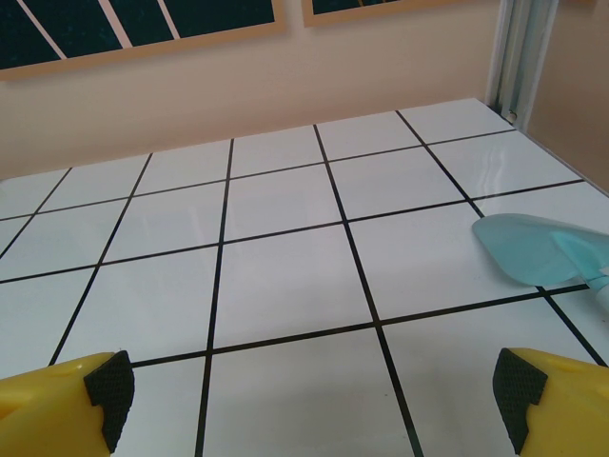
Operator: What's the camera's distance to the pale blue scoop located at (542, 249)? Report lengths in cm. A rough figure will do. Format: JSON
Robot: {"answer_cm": 22}
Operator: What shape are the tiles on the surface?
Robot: square or rectangular
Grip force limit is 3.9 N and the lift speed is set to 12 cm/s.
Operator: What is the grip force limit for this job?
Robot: The grip force limit is 3.9 N.
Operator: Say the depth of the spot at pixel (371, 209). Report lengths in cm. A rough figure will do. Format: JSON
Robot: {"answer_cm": 31}
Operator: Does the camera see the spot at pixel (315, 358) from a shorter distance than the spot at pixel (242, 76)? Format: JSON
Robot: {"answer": true}
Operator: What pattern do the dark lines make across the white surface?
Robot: a grid
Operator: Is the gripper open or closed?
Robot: The gripper is open, with its two fingers wide apart.
